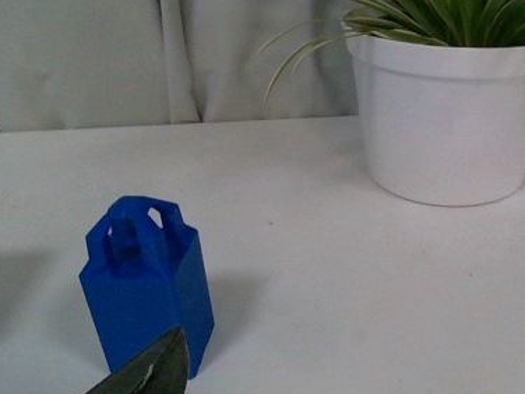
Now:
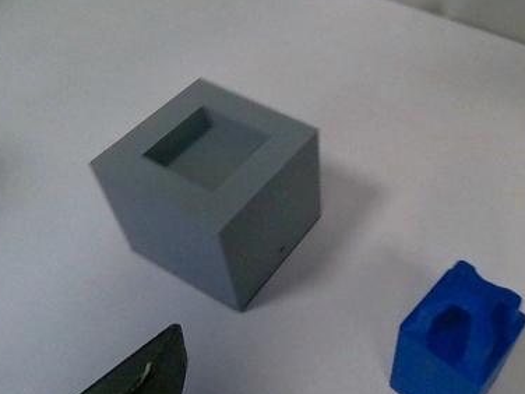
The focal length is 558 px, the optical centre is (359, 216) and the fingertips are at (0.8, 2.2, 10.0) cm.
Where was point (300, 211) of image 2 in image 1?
out of view
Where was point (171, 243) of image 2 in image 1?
out of view
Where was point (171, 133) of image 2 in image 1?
out of view
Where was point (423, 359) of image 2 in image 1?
[115, 294]
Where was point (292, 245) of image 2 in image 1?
out of view
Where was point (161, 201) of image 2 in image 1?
out of view
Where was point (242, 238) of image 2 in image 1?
out of view
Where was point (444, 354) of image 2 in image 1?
[131, 274]
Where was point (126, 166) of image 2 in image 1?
out of view
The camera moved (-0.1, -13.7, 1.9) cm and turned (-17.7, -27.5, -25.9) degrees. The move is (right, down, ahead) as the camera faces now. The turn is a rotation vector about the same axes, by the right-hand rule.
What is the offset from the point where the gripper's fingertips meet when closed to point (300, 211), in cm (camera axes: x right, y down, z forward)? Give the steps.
In image 1: out of view, so can't triangulate
Depth ≈ 34.8 cm
Right of the camera = (x - centre x) * depth / focal length = (300 - 359) * 34.8 / 558 = -3.7 cm
Down from the camera = (y - centre y) * depth / focal length = (211 - 216) * 34.8 / 558 = -0.3 cm
Offset = (right, down, depth) - fingertips = (-3.7, -0.3, 34.8) - (0.8, 2.2, 10.0) = (-4.5, -2.5, 24.8) cm
Between the fingers? no
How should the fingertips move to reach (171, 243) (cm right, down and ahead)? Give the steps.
In image 1: out of view, so can't triangulate
Depth ≈ 31.4 cm
Right of the camera = (x - centre x) * depth / focal length = (171 - 359) * 31.4 / 558 = -10.6 cm
Down from the camera = (y - centre y) * depth / focal length = (243 - 216) * 31.4 / 558 = 1.5 cm
Offset = (right, down, depth) - fingertips = (-10.6, 1.5, 31.4) - (0.8, 2.2, 10.0) = (-11.4, -0.7, 21.4) cm
Between the fingers? no
